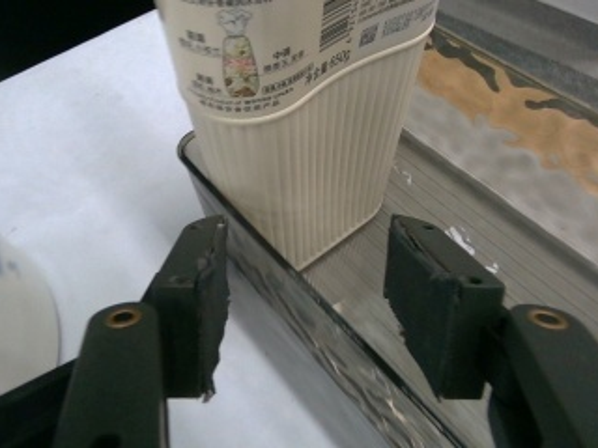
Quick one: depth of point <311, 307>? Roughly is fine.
About 14 cm from the camera.
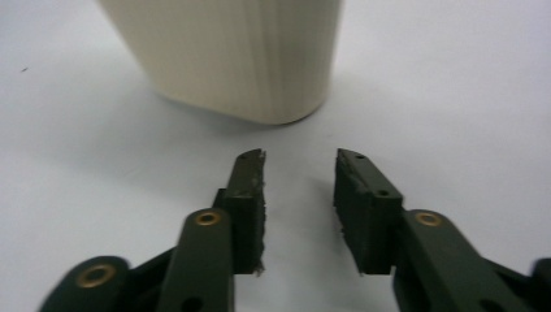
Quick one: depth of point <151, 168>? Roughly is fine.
About 13 cm from the camera.
